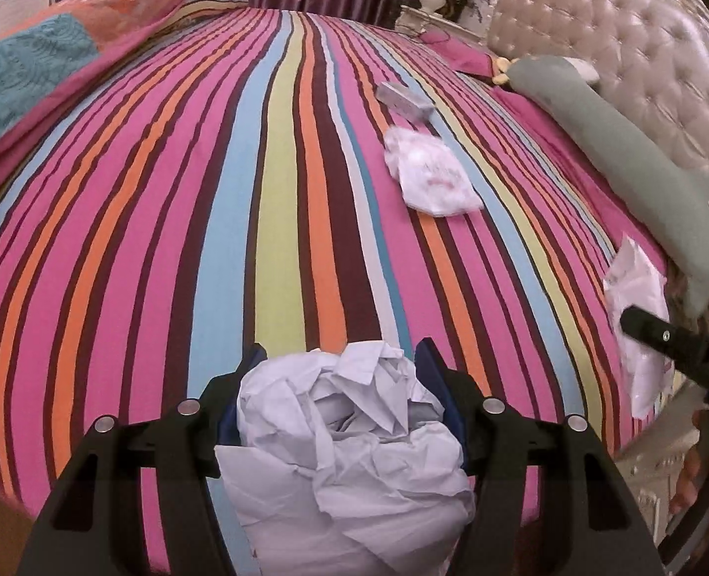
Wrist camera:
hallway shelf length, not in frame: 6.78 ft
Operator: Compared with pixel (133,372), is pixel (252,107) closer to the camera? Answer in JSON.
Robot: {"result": false}
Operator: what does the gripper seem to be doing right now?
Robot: It seems to be picking up or moving crumpled paper on a bed.
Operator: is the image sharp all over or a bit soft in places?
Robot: It's a bit soft in places, with the white item further back looking blurry.
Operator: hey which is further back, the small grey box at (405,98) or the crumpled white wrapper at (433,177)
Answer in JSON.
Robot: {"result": "small grey box"}
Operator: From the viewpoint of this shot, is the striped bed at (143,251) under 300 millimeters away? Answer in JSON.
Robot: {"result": true}
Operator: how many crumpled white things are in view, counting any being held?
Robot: There are three.
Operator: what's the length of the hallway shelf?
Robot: The hallway shelf is 6.78 ft long.
